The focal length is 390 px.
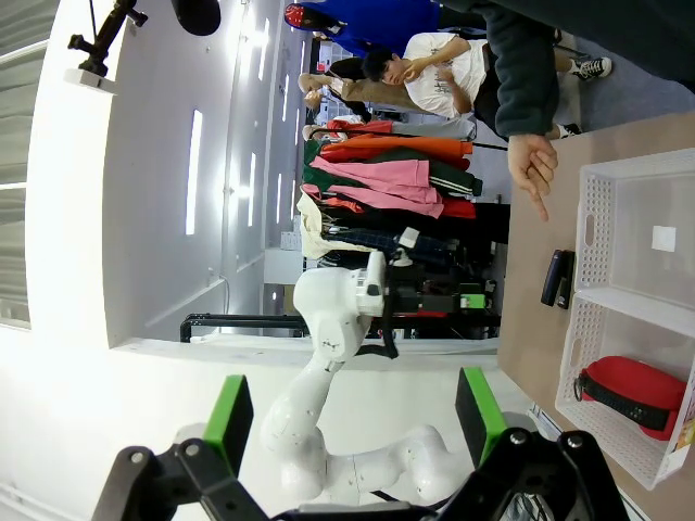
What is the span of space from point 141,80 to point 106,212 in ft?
2.777

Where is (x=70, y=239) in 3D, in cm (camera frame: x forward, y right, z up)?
(168.6, -144.7, 14.3)

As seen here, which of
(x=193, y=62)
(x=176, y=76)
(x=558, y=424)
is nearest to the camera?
(x=558, y=424)

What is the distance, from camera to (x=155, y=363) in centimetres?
174.5

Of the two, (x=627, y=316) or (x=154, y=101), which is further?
(x=154, y=101)

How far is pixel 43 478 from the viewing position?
1839 mm

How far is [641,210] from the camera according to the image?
0.496 m

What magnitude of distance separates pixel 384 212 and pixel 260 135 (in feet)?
10.916

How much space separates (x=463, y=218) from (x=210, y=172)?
2300 mm

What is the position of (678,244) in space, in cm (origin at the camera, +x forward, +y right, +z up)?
(41.5, 46.4, 3.1)

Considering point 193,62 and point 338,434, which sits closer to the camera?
point 338,434

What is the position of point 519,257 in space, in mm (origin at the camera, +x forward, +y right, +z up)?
(947, 439, 23)

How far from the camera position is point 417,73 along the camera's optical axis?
77.80 inches

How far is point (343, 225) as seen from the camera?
1936 mm

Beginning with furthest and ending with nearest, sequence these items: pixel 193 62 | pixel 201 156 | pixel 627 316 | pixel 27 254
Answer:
pixel 201 156 → pixel 193 62 → pixel 27 254 → pixel 627 316

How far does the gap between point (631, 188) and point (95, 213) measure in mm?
2095

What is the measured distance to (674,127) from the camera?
1.314 ft

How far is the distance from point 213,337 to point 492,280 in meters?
2.170

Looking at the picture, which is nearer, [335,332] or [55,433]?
[335,332]

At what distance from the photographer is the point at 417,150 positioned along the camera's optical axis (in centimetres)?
184.9

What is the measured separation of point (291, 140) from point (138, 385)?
473.4cm

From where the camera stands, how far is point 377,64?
2.028 meters

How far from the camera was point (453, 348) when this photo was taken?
2282 millimetres
